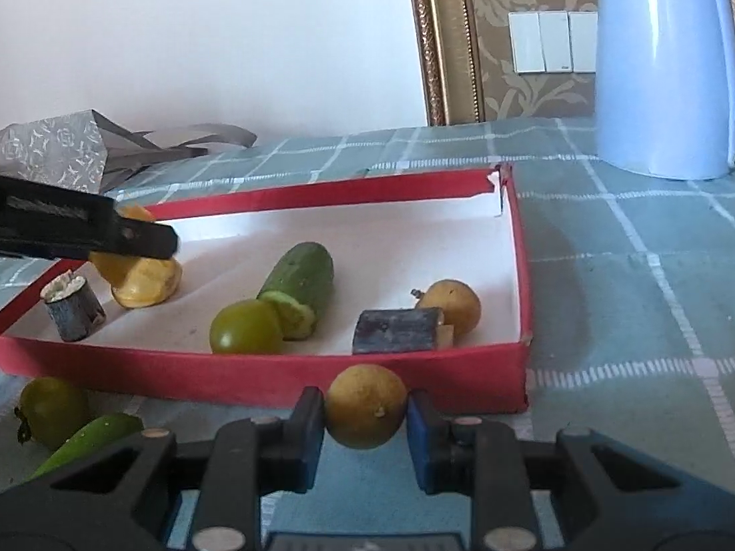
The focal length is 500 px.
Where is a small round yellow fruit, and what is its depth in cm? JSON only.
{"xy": [365, 405], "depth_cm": 12.8}
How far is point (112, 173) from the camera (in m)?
0.607
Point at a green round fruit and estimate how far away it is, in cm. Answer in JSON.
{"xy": [51, 401], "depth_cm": 19.2}
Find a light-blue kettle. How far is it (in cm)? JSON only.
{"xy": [674, 49], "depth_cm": 33.2}
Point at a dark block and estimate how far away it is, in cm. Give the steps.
Position in the image: (396, 331)
Opposite edges: (354, 333), (451, 328)
Size in the image = √((451 - 354)² + (333 - 328)²) = 97 px
Actual size ≈ 3.8 cm
Depth = focal length × actual size / size in the image = 500 × 3.8 / 97 = 19.6 cm
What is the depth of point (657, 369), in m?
0.188
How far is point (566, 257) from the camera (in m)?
0.284
